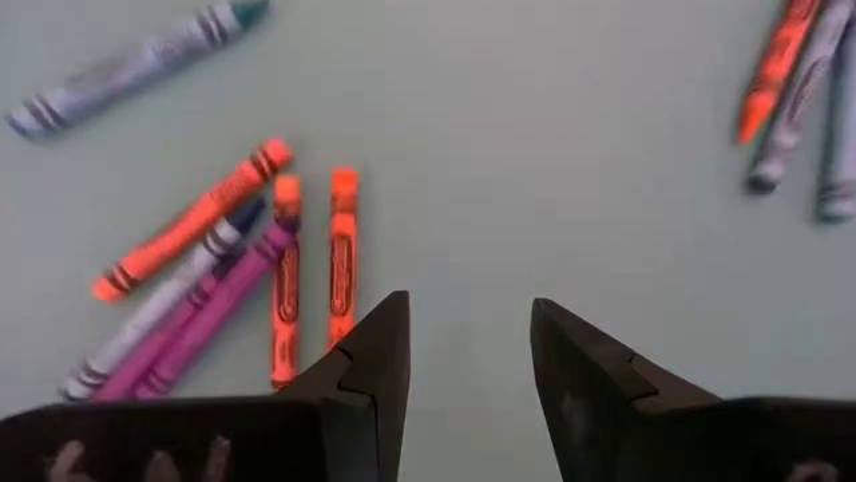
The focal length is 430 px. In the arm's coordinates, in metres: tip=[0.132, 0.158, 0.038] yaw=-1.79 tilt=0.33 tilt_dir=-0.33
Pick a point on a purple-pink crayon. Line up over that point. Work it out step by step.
Purple-pink crayon: pixel (260, 259)
Going straight down, the gripper lands at: (456, 289)
Error right in the image: about -0.067 m
Error up in the image: about 0.012 m
Image right, in the arm's axes = (cos(yaw), sin(yaw)) = (cos(-1.79), sin(-1.79)) = (-0.217, -0.976)
Image up, in the arm's axes = (-sin(yaw), cos(yaw)) = (0.976, -0.217)
Move = error right * image right + error up * image up = -0.067 * (-0.217, -0.976) + 0.012 * (0.976, -0.217) = (0.026, 0.063) m
Target = tip + move = (0.132, 0.158) + (0.026, 0.063) = (0.158, 0.221) m
Length of the move = sqrt(0.026^2 + 0.063^2) = 0.068 m
Lined up before moving (within 0.02 m)? 0.068 >= 0.02, so no
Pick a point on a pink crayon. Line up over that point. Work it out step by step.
Pink crayon: pixel (117, 390)
Going straight down, the gripper lands at: (456, 289)
Error right in the image: about -0.116 m
Error up in the image: about -0.032 m
Image right, in the arm's axes = (cos(yaw), sin(yaw)) = (cos(-1.79), sin(-1.79)) = (-0.217, -0.976)
Image up, in the arm's axes = (-sin(yaw), cos(yaw)) = (0.976, -0.217)
Move = error right * image right + error up * image up = -0.116 * (-0.217, -0.976) + (-0.032) * (0.976, -0.217) = (-0.006, 0.120) m
Target = tip + move = (0.132, 0.158) + (-0.006, 0.120) = (0.126, 0.278) m
Length of the move = sqrt((-0.006)^2 + 0.120^2) = 0.120 m
Lined up before moving (within 0.02 m)? 0.120 >= 0.02, so no
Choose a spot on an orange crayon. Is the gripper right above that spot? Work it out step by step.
Orange crayon: pixel (777, 81)
Going straight down, the gripper lands at: (456, 289)
Error right in the image: about 0.117 m
Error up in the image: about 0.077 m
Image right, in the arm's axes = (cos(yaw), sin(yaw)) = (cos(-1.79), sin(-1.79)) = (-0.217, -0.976)
Image up, in the arm's axes = (-sin(yaw), cos(yaw)) = (0.976, -0.217)
Move = error right * image right + error up * image up = 0.117 * (-0.217, -0.976) + 0.077 * (0.976, -0.217) = (0.050, -0.131) m
Target = tip + move = (0.132, 0.158) + (0.050, -0.131) = (0.182, 0.027) m
Length of the move = sqrt(0.050^2 + (-0.131)^2) = 0.140 m
Lined up (within 0.02 m)? 0.140 >= 0.02, so no
